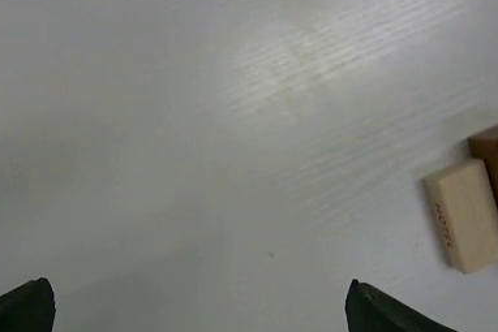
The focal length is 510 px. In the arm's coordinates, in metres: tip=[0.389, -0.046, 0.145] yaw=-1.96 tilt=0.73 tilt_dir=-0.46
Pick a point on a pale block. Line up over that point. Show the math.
Pale block: pixel (464, 207)
Where the gripper would land: (192, 230)
Offset right in the picture ~ 0.150 m
Offset up in the picture ~ 0.011 m
Picture right, in the arm's axes = (cos(yaw), sin(yaw)) = (cos(-1.96), sin(-1.96)) = (-0.379, -0.925)
Picture up, in the arm's axes = (-sin(yaw), cos(yaw)) = (0.925, -0.379)
Move = offset right * picture right + offset up * picture up = 0.150 * (-0.379, -0.925) + 0.011 * (0.925, -0.379) = (-0.047, -0.143) m
New position = tip + move = (0.389, -0.046) + (-0.047, -0.143) = (0.342, -0.189) m
Distance to move = sqrt((-0.047)**2 + (-0.143)**2) = 0.151 m
Already lined up (within 0.02 m)? 0.151 >= 0.02, so no
